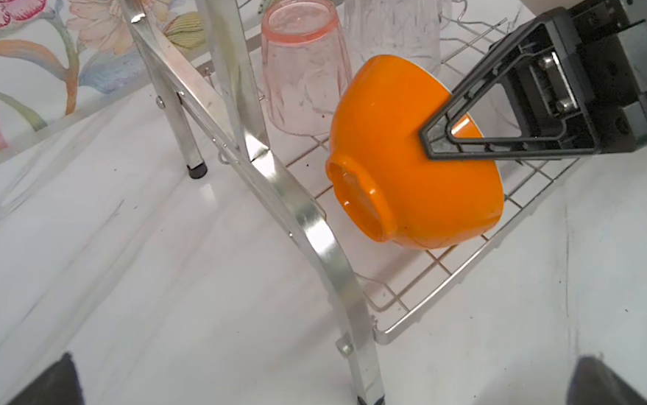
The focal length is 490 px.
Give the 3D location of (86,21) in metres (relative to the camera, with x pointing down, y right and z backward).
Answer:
(-0.177, -0.248, -0.496)

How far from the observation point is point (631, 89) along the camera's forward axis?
0.208 m

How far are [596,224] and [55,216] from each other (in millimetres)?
429

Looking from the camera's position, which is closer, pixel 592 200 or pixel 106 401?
pixel 106 401

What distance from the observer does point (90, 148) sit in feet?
1.552

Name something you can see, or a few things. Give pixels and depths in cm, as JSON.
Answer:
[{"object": "orange bowl", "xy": [380, 150], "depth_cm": 25.9}]

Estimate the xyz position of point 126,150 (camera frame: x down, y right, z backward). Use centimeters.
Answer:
(-4.8, -18.5, -46.7)

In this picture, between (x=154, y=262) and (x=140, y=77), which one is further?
(x=140, y=77)

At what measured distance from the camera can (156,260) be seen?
39.2cm

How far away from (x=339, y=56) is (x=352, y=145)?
0.351 ft

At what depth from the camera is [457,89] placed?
0.241m

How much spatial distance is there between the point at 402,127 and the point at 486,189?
0.052 metres

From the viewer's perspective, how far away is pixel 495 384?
0.318 m

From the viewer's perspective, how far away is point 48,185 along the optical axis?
1.471ft

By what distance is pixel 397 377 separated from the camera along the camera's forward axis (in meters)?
0.327

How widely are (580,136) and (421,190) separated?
7.9 cm

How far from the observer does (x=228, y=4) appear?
0.176 metres

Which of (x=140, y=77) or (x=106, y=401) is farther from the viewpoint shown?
(x=140, y=77)
